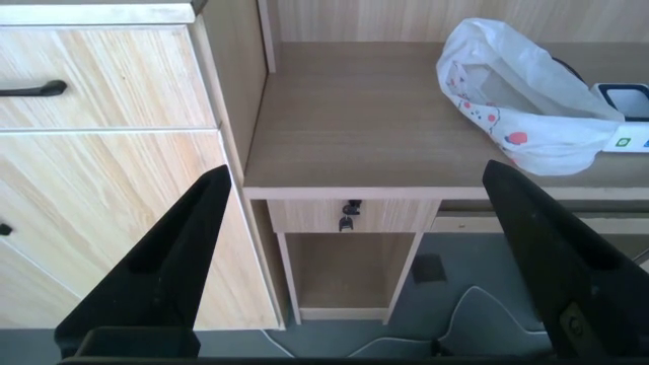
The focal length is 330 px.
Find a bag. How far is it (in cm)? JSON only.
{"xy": [510, 87], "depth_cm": 62.9}
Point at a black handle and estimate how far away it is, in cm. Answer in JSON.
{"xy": [53, 89], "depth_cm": 34.9}
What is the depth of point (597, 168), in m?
0.525
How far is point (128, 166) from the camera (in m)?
0.449
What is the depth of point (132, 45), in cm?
32.7
